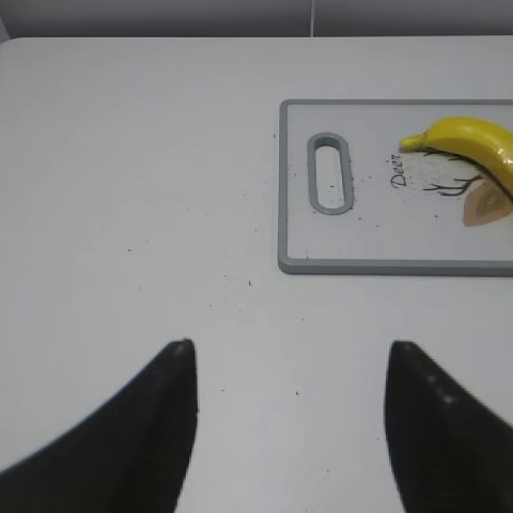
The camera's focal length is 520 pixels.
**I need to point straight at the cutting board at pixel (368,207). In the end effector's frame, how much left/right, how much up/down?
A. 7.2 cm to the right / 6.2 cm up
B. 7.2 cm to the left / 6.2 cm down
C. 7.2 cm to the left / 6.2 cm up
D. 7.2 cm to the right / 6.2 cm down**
D

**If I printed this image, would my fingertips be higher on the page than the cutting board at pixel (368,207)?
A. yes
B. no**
B

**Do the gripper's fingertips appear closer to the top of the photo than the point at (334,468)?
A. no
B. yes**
B

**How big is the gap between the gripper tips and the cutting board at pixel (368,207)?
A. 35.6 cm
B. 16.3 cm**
A

